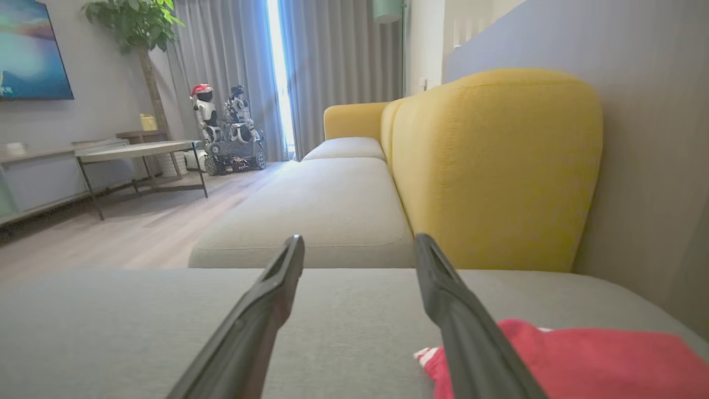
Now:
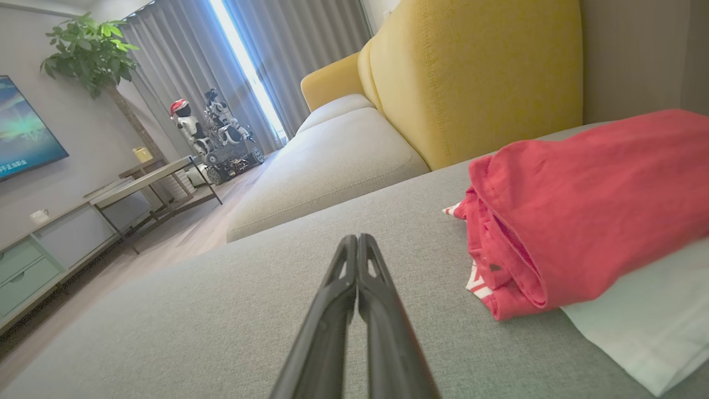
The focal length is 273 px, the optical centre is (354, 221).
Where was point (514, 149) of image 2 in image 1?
[507, 329]
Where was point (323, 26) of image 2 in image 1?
[363, 68]
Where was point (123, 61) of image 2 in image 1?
[165, 32]
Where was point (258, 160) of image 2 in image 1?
[259, 166]
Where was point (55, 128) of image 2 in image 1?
[71, 68]
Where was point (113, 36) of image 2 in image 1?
[164, 6]
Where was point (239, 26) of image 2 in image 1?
[286, 40]
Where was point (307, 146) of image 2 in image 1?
[308, 182]
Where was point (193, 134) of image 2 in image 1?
[205, 120]
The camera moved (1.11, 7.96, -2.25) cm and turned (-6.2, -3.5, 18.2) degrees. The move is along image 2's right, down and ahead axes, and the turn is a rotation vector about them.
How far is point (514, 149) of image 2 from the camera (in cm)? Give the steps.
Match in image 1: (507, 329)
Lens distortion: small
With the camera's turn undone = (507, 329) rotated by (6.2, 3.5, -18.2) degrees = (547, 245)
Disparity in y = 245 - 149 = 96 px
Pixels from centre = 245 - 221 = 24 px
Depth = (focal length * move down - pixels from centre * move ahead) / disparity = (273 * 7.96 - 24 * (-2.25)) / 96 = (2173.08 - (-54)) / 96 = 2227.08 / 96 = 23.2 cm
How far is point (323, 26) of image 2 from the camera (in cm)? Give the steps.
Match in image 1: (363, 68)
Lens distortion: small
With the camera's turn undone = (363, 68) rotated by (6.2, 3.5, -18.2) degrees = (324, 30)
Disparity in y = 30 - 26 = 4 px, too small to triangulate
Depth by eye ~ 317.0 cm
